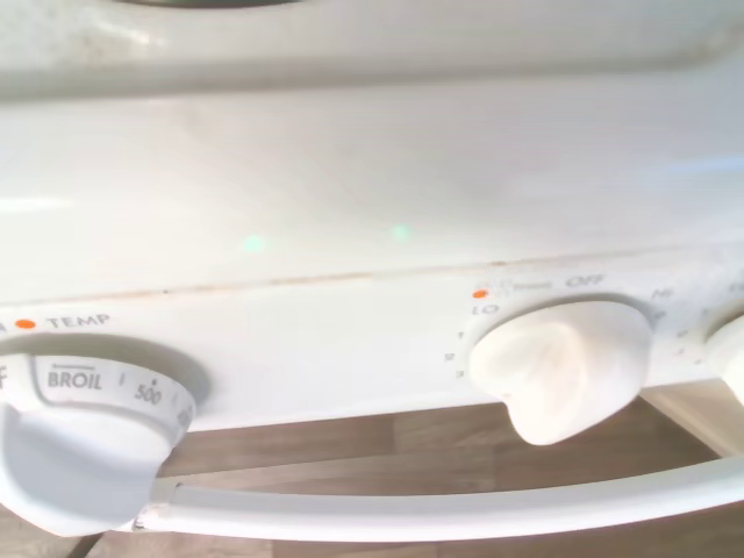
[INFO] camera range to the oven temperature knob seen at (81, 442): 6.6 inches
[INFO] grip width for the burner knob seen at (558, 366): 1.9 inches
[INFO] camera proximity the oven-door handle seen at (465, 507) vs the burner knob seen at (558, 366): the burner knob
